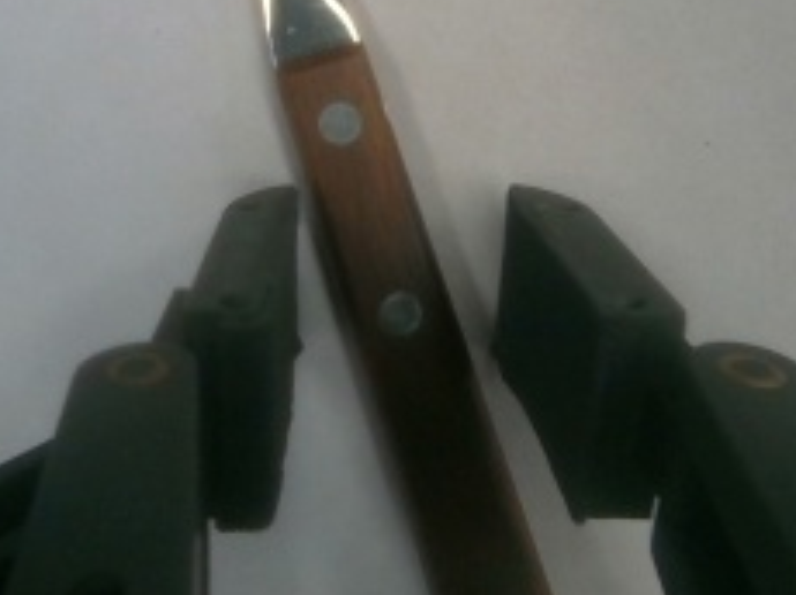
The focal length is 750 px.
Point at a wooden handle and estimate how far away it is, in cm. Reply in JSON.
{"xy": [479, 562], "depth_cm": 10.7}
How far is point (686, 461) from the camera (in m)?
0.063
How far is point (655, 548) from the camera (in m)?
0.070
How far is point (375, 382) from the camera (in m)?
0.100
